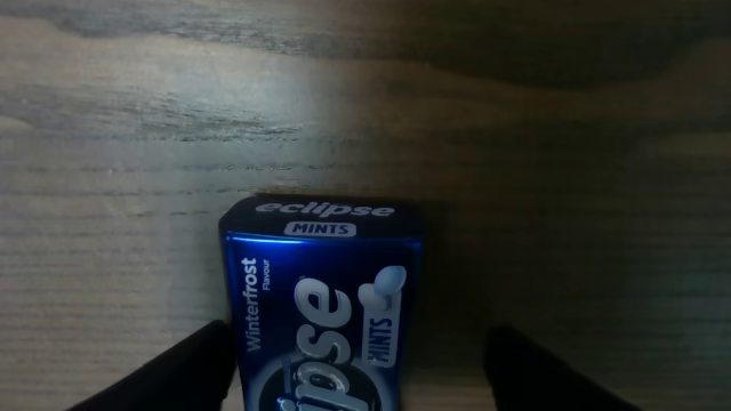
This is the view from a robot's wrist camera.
Homework: given the wrist camera view, must the robot's hand move up or down to point directly at the blue pack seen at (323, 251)?
A) up
B) down
A
side-to-side offset of the blue pack from fingertips
0.3 inches to the left
